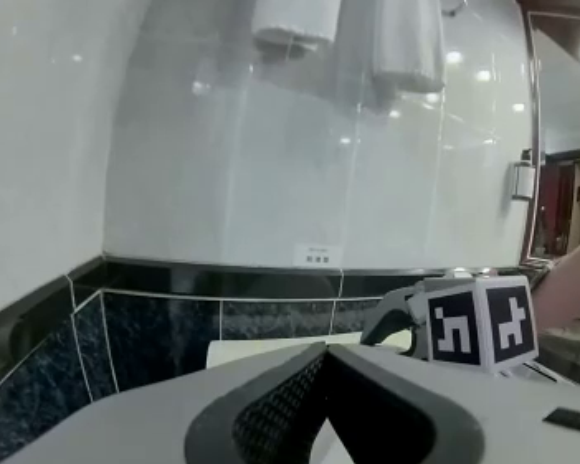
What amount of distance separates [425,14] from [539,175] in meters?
0.696

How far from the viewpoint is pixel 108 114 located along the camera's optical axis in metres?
0.359

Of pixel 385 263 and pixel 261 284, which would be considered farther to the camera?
pixel 385 263

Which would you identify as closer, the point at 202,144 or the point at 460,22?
the point at 202,144

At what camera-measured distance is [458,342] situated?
14.5 centimetres

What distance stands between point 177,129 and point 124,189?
0.455 feet

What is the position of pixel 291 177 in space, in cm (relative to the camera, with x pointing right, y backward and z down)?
(0.2, -46.1, -10.2)

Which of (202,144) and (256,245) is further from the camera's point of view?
(256,245)

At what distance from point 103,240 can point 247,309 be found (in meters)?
0.296

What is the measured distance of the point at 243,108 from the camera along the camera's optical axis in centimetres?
42.2

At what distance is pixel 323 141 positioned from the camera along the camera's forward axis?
46.1 cm

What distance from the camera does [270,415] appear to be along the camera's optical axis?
7.1 cm

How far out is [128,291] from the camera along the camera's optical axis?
43.3cm

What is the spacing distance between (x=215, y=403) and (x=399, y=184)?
0.541m

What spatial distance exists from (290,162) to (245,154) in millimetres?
83

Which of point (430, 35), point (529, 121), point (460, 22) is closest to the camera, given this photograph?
point (430, 35)

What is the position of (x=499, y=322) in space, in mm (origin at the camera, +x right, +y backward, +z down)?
(138, -128, 64)

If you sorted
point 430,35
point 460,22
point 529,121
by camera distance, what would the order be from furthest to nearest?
point 529,121, point 460,22, point 430,35

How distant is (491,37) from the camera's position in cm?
51.0

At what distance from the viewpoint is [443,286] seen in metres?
0.169

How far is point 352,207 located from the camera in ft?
1.628

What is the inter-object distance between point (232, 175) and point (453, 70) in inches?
24.66

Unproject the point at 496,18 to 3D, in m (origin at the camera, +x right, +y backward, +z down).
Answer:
(0.684, -0.506, -0.742)
